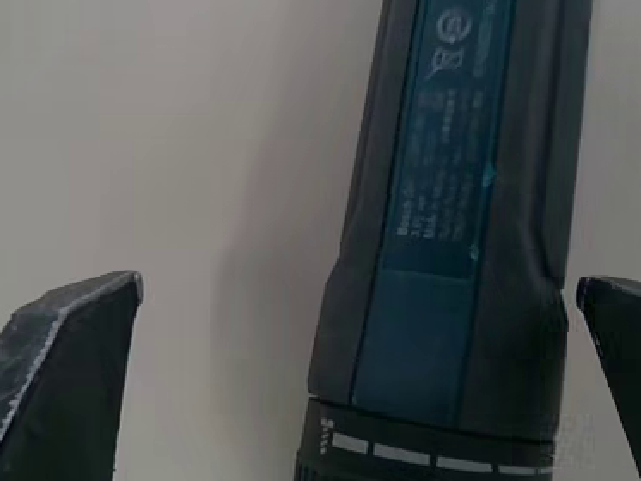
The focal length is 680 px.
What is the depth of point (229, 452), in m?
0.11
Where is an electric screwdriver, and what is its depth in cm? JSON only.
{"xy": [435, 375], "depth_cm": 9.0}
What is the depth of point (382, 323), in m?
0.09
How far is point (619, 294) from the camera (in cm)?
9.1
